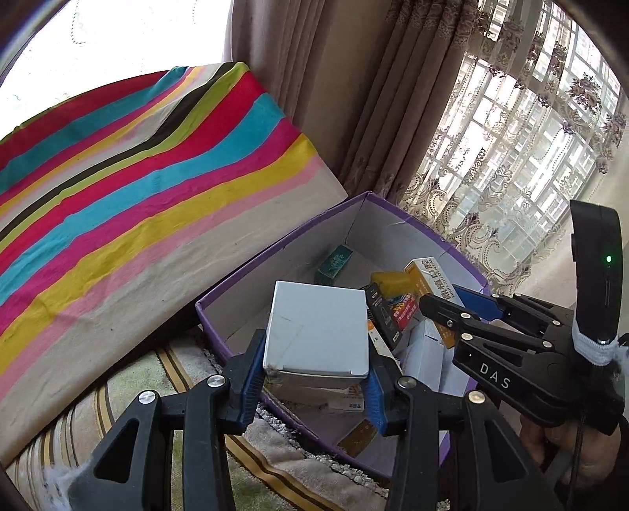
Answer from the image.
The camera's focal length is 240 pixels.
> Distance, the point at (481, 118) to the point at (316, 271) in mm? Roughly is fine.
roughly 919 mm
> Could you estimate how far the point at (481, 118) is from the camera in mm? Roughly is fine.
roughly 614 mm
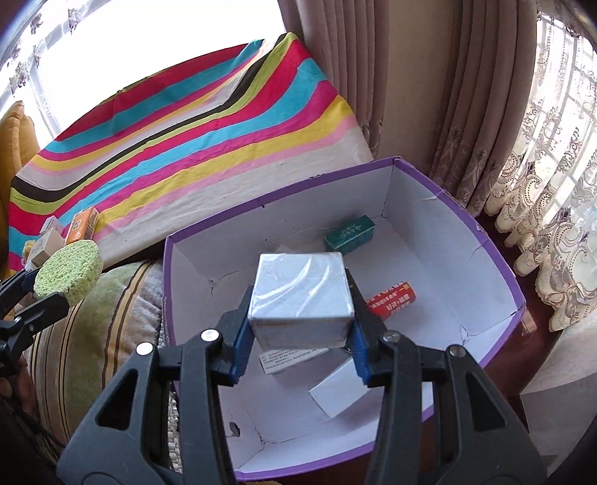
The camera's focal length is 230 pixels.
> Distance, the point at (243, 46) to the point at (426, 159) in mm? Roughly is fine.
roughly 891 mm
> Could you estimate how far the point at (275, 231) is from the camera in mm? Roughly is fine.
roughly 284 mm
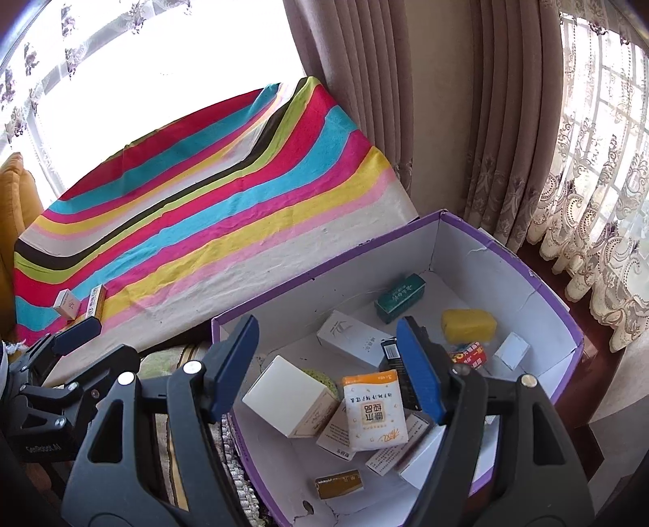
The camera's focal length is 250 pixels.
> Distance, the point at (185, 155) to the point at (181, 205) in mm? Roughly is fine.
roughly 265 mm
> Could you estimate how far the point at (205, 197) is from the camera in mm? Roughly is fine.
roughly 425 mm
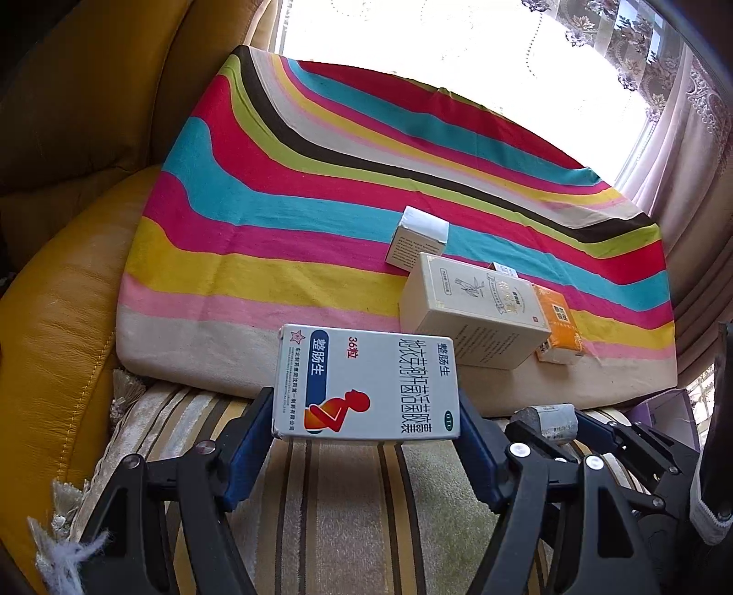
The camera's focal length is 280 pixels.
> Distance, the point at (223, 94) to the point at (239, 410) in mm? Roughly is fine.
roughly 294 mm
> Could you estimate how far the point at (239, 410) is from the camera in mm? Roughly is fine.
roughly 142 mm
